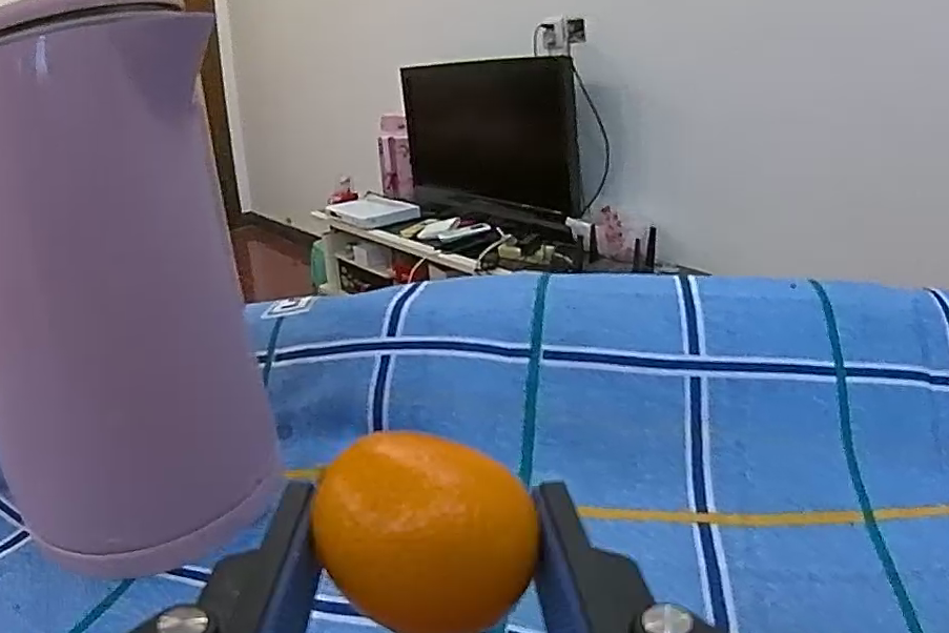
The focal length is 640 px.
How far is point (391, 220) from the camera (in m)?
2.176
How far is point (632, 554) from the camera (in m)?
0.233
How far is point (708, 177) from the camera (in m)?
1.445
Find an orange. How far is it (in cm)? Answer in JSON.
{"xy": [423, 528], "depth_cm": 9.5}
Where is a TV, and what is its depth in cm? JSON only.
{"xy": [493, 129], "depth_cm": 185.1}
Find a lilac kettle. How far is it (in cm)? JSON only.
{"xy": [73, 229], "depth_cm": 19.8}
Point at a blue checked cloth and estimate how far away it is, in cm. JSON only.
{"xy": [797, 452], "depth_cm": 25.9}
